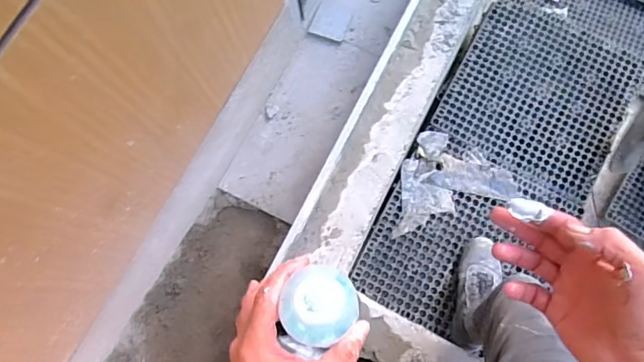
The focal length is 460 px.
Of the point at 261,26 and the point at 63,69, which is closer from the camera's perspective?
the point at 63,69

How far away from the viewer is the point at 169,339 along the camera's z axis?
1318 mm

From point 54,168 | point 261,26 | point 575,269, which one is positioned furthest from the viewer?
point 261,26

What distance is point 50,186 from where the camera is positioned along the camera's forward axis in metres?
0.781

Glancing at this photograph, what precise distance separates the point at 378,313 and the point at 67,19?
76.8 cm

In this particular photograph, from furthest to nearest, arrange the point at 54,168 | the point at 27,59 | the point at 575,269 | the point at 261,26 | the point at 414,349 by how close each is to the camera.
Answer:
1. the point at 261,26
2. the point at 414,349
3. the point at 54,168
4. the point at 27,59
5. the point at 575,269

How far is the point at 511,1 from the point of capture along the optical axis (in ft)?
4.886

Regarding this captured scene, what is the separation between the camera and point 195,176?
1372 millimetres

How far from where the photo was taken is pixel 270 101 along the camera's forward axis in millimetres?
1507

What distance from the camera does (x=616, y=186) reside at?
153.5 centimetres

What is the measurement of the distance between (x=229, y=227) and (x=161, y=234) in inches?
8.85

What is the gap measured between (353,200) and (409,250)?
12.75 inches

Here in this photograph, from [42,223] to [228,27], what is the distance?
21.99 inches

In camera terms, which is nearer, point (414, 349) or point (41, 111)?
point (41, 111)

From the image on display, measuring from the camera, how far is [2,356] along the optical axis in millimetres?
878

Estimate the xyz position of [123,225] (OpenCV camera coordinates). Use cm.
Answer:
(-43.6, 10.1, 105.3)

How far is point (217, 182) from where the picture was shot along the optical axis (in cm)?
145.4

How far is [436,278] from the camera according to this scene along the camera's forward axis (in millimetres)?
1270

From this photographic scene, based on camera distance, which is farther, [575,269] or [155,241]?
[155,241]

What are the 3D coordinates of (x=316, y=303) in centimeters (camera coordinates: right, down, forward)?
(-0.4, 10.5, 39.6)

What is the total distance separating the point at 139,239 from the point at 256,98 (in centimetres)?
54.3

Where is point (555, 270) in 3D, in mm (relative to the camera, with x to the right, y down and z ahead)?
(217, 83, 416)

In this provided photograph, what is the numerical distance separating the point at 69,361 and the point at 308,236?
634mm
